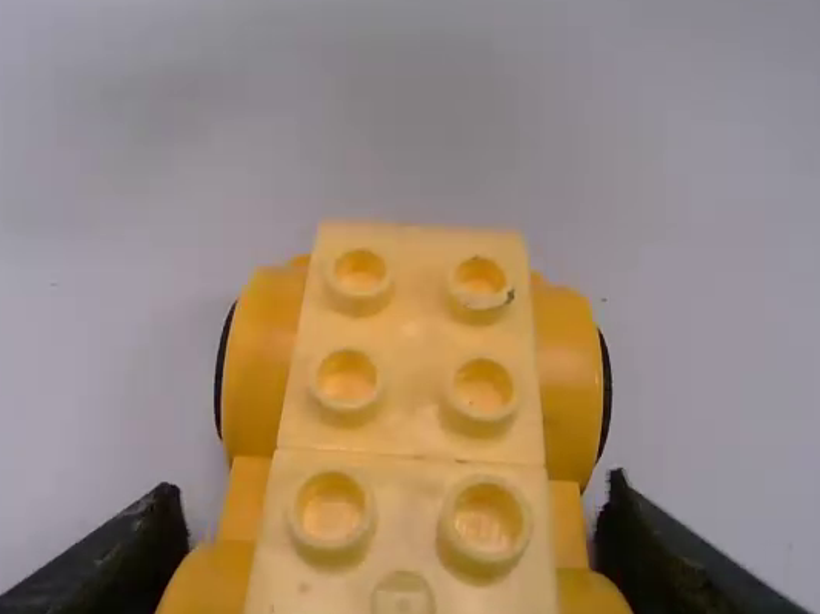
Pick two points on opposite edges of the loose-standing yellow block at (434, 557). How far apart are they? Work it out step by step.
Physical span ≈ 3.0 cm
Endpoints: (256, 557), (551, 557)
Apparent span = 551 − 256 = 295 px
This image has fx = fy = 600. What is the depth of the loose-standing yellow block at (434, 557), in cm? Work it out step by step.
Depth = focal length × physical span ÷ apparent span = 600 × 3.0 ÷ 295 = 6.1 cm
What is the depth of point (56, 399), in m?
0.116
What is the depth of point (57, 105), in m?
0.173
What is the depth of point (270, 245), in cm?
14.2
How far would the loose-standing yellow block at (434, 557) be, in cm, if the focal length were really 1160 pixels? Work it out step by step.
Depth = focal length × physical span ÷ apparent span = 1160 × 3.0 ÷ 295 = 11.8 cm
